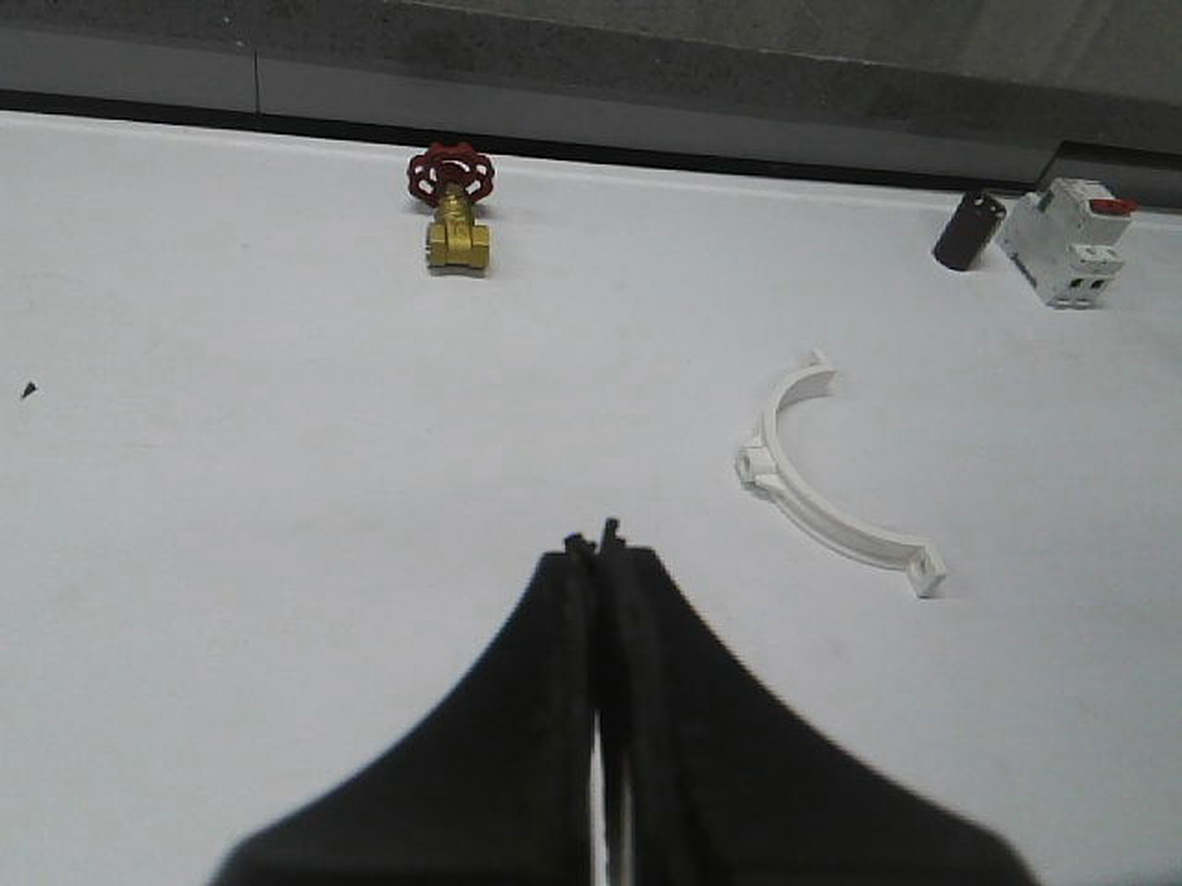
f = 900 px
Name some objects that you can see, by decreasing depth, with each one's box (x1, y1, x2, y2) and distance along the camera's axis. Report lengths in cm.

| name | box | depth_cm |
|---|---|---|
| gray circuit breaker | [999, 179, 1136, 308] | 60.9 |
| black cylinder | [933, 190, 1007, 271] | 60.4 |
| brass valve | [408, 142, 495, 269] | 54.1 |
| white curved plastic part | [735, 351, 946, 598] | 44.8 |

